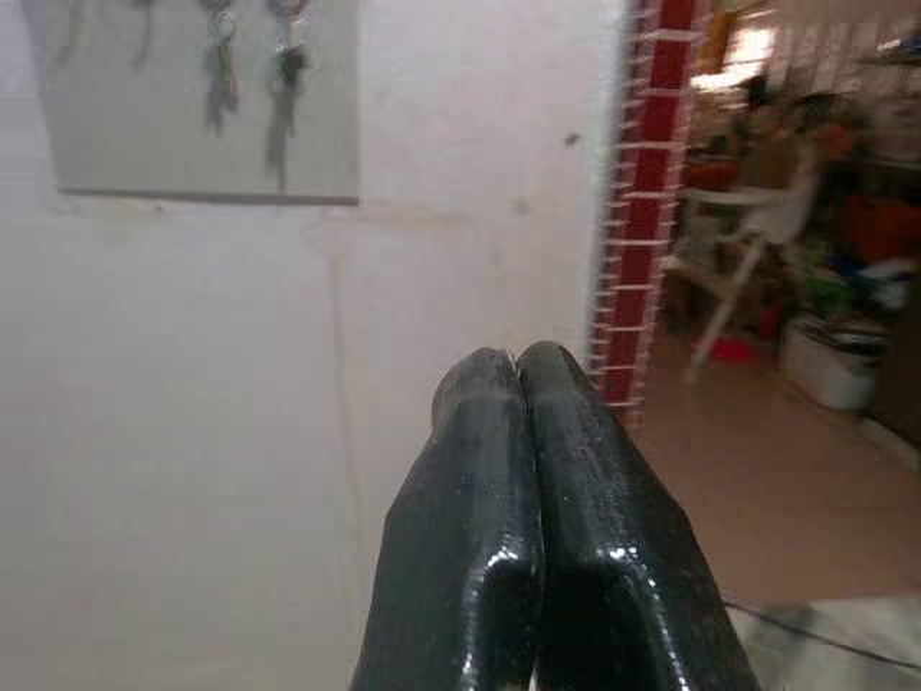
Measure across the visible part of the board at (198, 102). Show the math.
True size: about 30.6 cm
Edge pixels: (41, 102), (357, 102)
Apparent size = 357 - 41 = 316 px
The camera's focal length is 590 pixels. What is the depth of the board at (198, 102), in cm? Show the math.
Distance from the camera = focal length * true size / apparent size = 590 * 30.6 / 316 = 57.1 cm
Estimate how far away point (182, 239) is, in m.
0.642
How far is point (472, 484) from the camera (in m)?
0.062
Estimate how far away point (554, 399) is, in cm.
7.7
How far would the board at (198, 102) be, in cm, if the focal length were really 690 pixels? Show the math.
Distance from the camera = focal length * true size / apparent size = 690 * 30.6 / 316 = 66.8 cm
